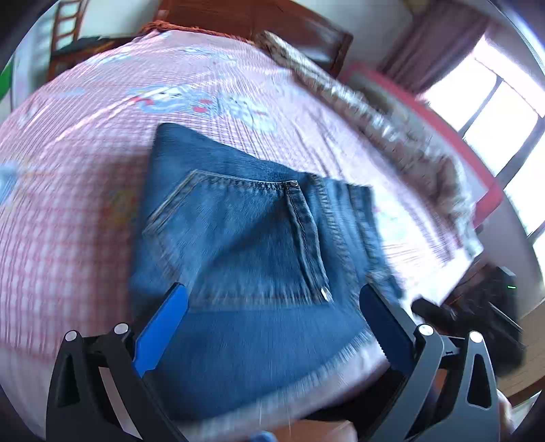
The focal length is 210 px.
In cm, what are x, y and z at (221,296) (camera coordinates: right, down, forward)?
(-3.4, 4.4, 13.0)

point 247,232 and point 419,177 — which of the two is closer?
point 247,232

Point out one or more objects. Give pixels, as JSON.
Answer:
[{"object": "pink-and-white checked cotton bedsheet", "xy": [68, 210]}]

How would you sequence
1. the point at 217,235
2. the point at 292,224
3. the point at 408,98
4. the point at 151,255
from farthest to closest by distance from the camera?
the point at 408,98 → the point at 292,224 → the point at 217,235 → the point at 151,255

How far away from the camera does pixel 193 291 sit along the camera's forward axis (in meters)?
0.123

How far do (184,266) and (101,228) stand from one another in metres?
0.091

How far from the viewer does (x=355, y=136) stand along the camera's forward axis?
704 mm

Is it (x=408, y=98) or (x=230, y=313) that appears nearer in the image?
(x=230, y=313)

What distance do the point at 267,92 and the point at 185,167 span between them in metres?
0.551

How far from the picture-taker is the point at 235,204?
0.176 metres

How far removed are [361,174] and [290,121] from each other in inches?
8.63

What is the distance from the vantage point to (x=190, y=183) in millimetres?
160

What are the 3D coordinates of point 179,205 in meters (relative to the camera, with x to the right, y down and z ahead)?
(-0.070, -0.017, 0.146)

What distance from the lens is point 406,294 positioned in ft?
0.937

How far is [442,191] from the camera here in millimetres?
641

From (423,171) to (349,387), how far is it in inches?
32.04

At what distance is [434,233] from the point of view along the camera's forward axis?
1.783 feet

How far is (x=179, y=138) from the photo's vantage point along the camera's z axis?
0.188 meters
